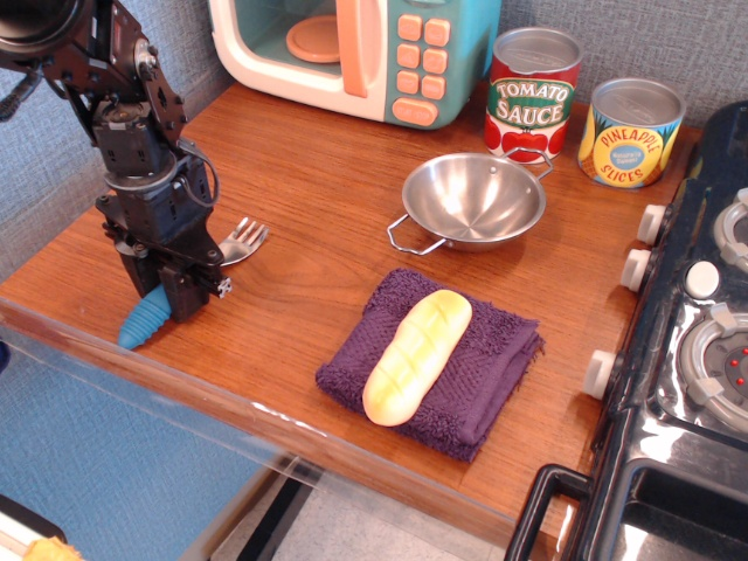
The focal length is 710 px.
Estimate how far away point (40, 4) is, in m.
0.25
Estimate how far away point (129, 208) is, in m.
0.41
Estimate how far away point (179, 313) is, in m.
0.45
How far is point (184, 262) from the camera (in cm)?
42.1
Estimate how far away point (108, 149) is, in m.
0.38
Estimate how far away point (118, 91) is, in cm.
34.3
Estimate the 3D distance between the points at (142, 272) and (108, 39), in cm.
17.2
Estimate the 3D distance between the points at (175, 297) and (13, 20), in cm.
20.2
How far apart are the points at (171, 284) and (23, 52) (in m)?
0.18
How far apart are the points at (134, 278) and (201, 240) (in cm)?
6.7
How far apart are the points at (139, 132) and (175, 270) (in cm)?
8.9
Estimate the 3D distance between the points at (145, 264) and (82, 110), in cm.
11.6
